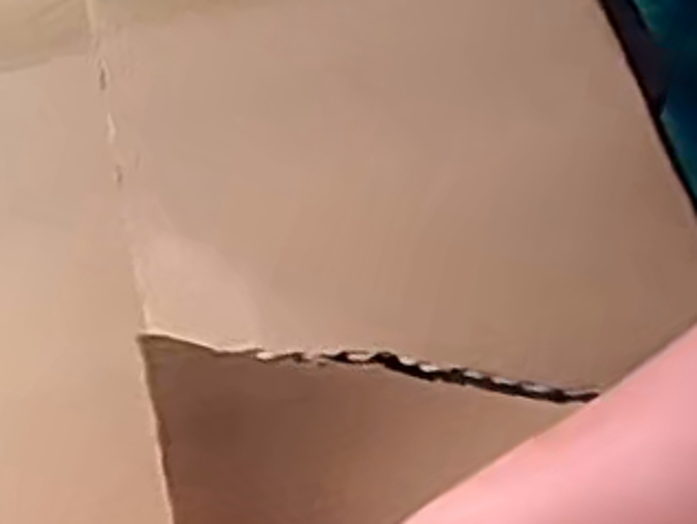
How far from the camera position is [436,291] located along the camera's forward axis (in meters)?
0.617

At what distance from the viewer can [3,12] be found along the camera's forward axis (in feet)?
2.308

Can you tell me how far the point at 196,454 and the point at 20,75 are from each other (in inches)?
9.84

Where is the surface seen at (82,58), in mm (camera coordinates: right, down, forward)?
(-146, -112, 692)

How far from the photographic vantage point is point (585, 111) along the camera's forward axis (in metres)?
0.674

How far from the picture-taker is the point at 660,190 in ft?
2.147

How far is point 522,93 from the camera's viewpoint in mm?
677

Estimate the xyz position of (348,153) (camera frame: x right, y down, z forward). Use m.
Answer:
(0.000, -0.057, 0.657)

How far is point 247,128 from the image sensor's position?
66.9cm

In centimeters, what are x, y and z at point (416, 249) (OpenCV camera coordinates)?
(3.4, -0.6, 62.5)

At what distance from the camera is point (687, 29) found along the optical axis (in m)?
1.601

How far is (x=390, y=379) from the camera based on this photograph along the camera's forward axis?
0.596 metres

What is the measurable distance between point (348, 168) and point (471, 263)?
3.27 inches

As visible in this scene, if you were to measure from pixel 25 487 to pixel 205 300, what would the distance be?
0.120 meters

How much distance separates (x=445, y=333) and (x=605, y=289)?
8.4 cm

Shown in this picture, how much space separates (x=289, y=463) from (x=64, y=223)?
17.4 cm

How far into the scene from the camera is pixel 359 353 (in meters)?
0.603
